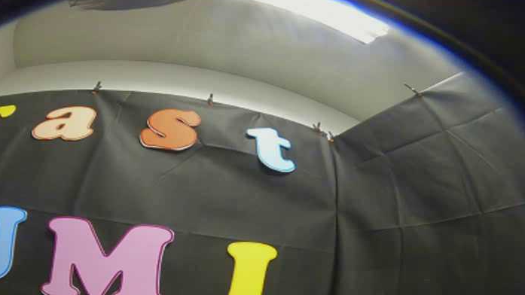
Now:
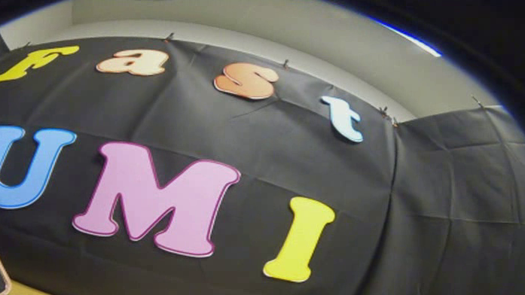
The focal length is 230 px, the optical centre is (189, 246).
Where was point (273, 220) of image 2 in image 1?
[215, 267]
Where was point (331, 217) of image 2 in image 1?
[273, 253]
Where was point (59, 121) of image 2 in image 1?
[10, 197]
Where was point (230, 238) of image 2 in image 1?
[178, 289]
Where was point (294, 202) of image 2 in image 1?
[232, 247]
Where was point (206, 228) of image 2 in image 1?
[153, 285]
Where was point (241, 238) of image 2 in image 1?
[188, 287]
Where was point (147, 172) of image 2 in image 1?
[92, 243]
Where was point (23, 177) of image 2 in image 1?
out of view
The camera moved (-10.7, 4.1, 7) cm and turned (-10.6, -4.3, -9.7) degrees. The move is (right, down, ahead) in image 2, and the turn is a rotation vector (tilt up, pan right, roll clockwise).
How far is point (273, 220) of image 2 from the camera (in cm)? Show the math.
In image 1: (215, 267)
Lens distortion: too large to triangulate
Depth by eye ≈ 58.9 cm
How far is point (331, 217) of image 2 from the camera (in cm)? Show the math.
In image 1: (273, 253)
Lens distortion: too large to triangulate
Depth by eye ≈ 59.8 cm
